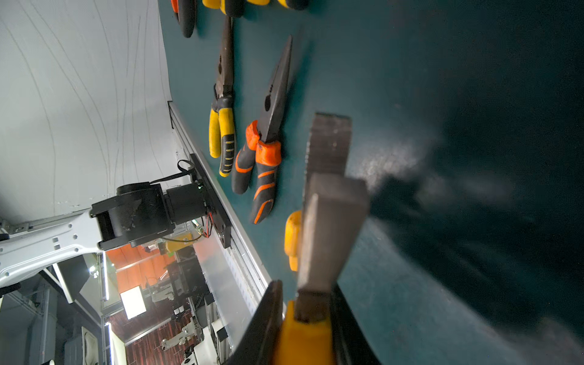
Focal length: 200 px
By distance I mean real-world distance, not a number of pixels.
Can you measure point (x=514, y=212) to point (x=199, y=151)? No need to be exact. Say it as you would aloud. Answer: Forty-three centimetres.
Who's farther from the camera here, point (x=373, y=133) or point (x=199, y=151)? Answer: Point (x=199, y=151).
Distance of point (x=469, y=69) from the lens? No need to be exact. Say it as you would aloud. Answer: Seven centimetres.
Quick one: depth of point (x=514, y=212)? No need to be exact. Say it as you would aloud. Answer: Seven centimetres.
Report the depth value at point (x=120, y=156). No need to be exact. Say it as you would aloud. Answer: Fifty-six centimetres.
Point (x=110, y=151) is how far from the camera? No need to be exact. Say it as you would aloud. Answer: Fifty-four centimetres.
